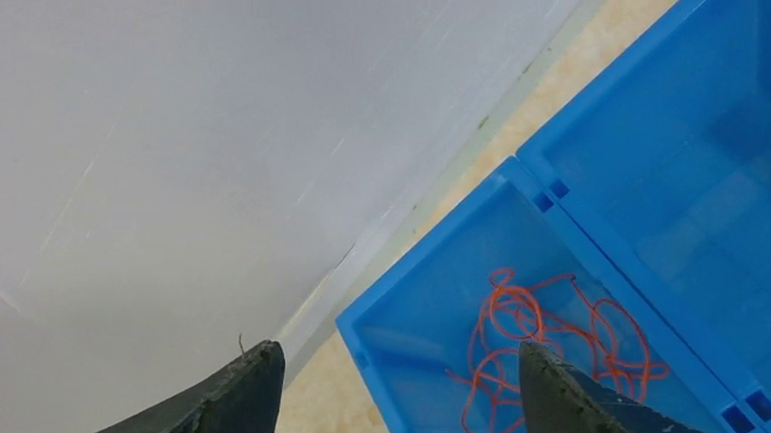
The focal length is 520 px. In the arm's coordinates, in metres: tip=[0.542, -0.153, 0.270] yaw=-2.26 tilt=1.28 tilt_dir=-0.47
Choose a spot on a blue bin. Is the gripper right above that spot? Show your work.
Blue bin: at (699, 191)
Spot straight below the gripper: (619, 417)
Error right in the picture: about 0.070 m
Error up in the picture: about 0.137 m
Picture right, in the arm's axes = (cos(yaw), sin(yaw)) = (cos(-2.26), sin(-2.26)) = (-0.636, -0.772)
Picture up, in the arm's axes = (-sin(yaw), cos(yaw)) = (0.772, -0.636)
Move = error right * picture right + error up * picture up = 0.070 * (-0.636, -0.772) + 0.137 * (0.772, -0.636) = (0.061, -0.141) m
Target = tip + move = (0.542, -0.153) + (0.061, -0.141) = (0.603, -0.294) m
Distance to move = sqrt(0.061^2 + (-0.141)^2) = 0.154 m
Lined up (within 0.02 m)? 0.154 >= 0.02, so no
